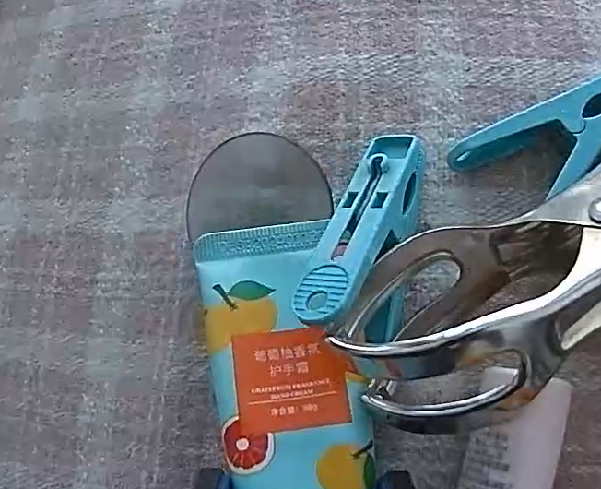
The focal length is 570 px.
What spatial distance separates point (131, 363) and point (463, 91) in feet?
0.375

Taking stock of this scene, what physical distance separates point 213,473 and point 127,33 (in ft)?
0.477

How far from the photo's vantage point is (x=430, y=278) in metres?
0.132

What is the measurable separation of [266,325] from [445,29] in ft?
0.327

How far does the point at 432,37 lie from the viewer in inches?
6.00

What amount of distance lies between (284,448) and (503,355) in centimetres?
4.7

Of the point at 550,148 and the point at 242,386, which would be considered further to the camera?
the point at 550,148

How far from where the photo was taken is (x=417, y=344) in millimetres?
99

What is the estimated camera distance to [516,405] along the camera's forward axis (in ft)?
0.306

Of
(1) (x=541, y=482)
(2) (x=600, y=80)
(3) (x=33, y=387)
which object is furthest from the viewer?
(3) (x=33, y=387)

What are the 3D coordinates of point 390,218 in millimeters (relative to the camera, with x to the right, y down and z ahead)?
(20, -6, 124)

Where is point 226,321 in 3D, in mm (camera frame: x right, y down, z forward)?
(-16, 16, 118)

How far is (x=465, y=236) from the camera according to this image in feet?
0.376

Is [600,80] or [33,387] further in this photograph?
[33,387]

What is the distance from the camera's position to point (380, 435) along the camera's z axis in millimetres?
125

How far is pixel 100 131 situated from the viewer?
6.66 inches

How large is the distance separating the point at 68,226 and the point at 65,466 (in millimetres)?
70

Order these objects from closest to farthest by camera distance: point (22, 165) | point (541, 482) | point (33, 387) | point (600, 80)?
point (541, 482) → point (600, 80) → point (33, 387) → point (22, 165)

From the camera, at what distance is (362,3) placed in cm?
16.1

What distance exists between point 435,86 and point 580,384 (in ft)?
0.279

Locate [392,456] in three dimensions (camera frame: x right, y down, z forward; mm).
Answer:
(21, 48, 123)

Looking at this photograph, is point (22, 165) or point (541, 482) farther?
point (22, 165)

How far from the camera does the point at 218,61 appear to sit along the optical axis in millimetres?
166
